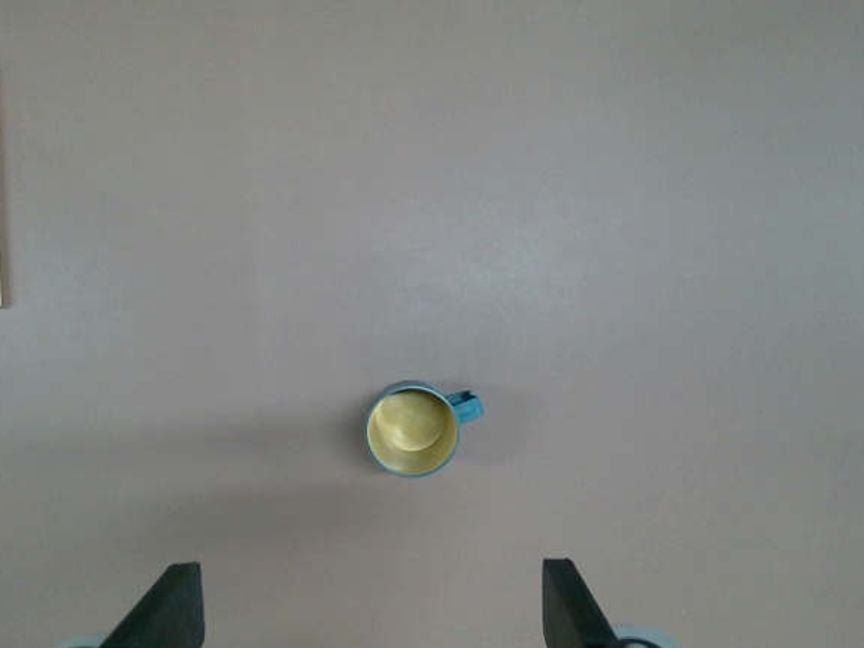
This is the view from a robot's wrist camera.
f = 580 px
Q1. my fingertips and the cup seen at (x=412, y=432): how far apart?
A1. Around 43.0 cm, I'd say.

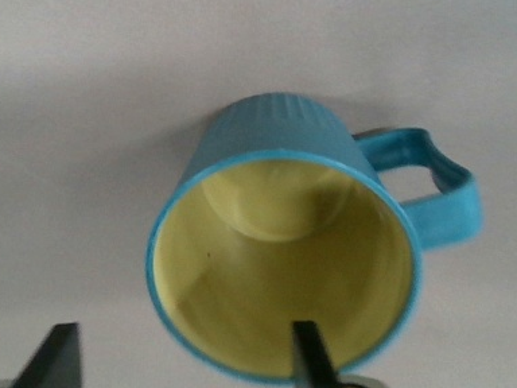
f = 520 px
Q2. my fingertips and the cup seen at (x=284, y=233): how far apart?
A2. Around 9.3 cm, I'd say.

